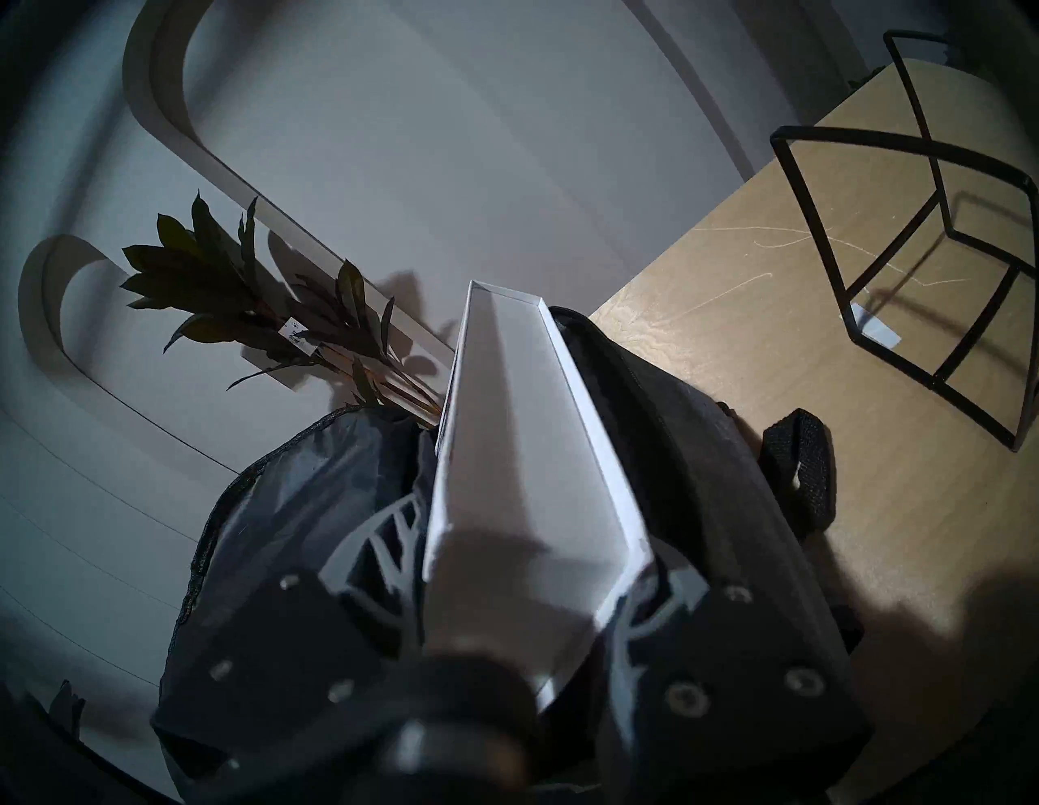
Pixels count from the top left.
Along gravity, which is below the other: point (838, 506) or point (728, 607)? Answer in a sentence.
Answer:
Point (838, 506) is lower.
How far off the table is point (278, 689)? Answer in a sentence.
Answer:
It's 20 cm up.
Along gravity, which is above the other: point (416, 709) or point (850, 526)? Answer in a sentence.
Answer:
Point (416, 709) is higher.
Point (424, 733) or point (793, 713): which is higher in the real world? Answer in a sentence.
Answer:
Point (424, 733) is higher.
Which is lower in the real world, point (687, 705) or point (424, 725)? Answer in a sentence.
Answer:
Point (687, 705) is lower.
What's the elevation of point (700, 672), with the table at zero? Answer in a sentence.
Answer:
Its height is 15 cm.
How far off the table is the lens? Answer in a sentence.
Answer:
The camera is at 22 cm.
